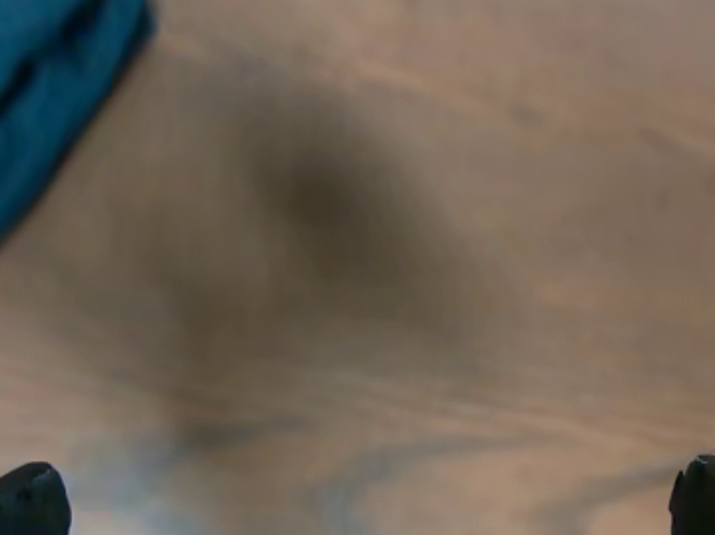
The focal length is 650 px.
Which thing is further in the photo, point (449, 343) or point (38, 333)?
point (449, 343)

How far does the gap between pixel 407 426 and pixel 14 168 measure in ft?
0.703

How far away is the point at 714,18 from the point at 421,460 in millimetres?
356

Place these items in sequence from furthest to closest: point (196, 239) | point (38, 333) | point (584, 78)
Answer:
point (584, 78)
point (196, 239)
point (38, 333)

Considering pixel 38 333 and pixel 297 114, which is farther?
pixel 297 114

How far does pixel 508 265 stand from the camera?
1.121ft

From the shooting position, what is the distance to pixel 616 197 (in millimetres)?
368

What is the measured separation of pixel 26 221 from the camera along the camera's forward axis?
303 mm

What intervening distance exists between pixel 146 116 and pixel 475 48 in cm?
19.2

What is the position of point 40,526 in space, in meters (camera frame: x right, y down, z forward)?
(-0.044, 0.036, 0.090)

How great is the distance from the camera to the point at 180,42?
34.7cm

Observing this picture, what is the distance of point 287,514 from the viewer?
11.19 inches

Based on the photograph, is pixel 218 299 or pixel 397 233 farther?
pixel 397 233

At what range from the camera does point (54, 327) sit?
0.291 metres

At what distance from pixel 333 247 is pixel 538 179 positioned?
125mm

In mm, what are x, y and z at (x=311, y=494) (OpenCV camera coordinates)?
(-20, 101, 288)

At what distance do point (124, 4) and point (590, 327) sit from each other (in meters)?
0.287

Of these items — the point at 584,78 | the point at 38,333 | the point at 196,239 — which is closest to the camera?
the point at 38,333

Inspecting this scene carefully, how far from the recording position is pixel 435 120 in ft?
1.185

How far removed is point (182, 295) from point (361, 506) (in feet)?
0.417

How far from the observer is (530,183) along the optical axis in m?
0.360

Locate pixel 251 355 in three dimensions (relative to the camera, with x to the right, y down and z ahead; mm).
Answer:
(-49, 41, 303)

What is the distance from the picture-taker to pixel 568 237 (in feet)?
1.161
